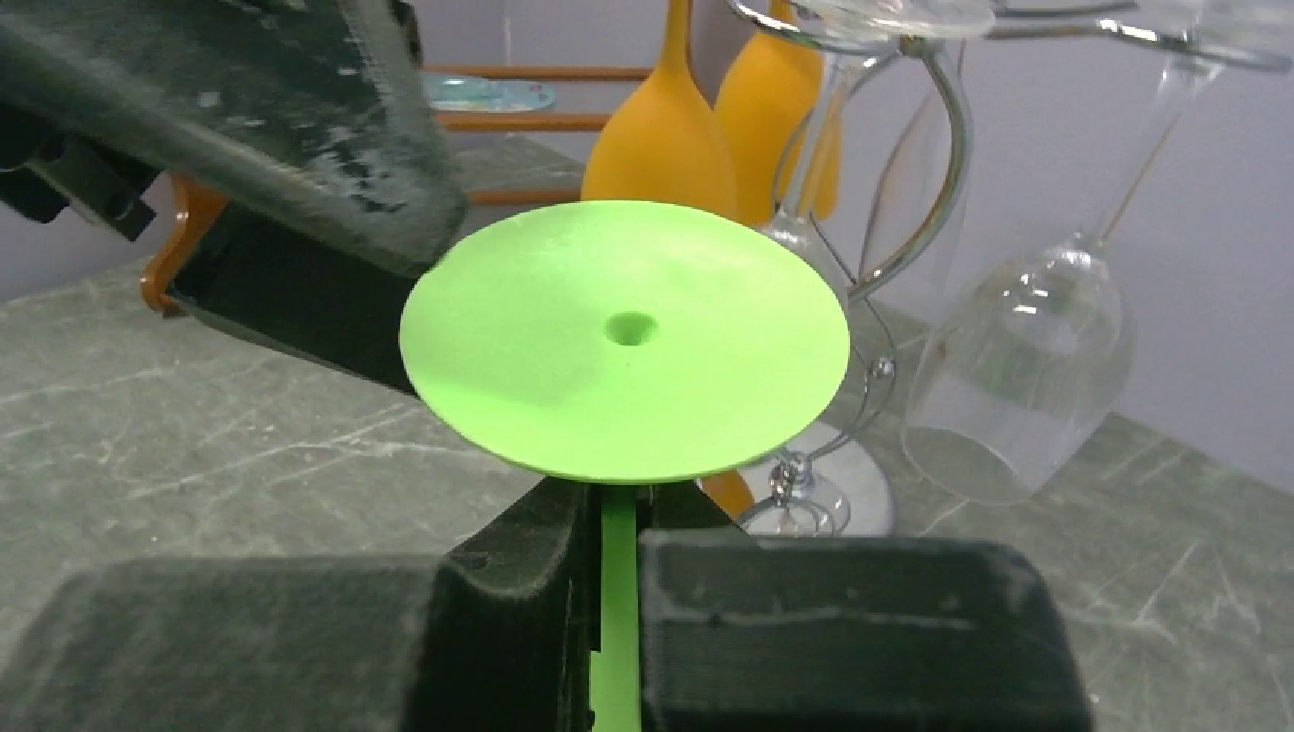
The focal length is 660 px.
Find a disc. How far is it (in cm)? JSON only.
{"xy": [568, 311], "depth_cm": 11.5}
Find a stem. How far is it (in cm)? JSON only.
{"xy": [1187, 72], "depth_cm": 17.7}
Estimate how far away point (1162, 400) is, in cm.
53.1
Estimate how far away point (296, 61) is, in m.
0.079
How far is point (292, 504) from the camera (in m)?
0.440
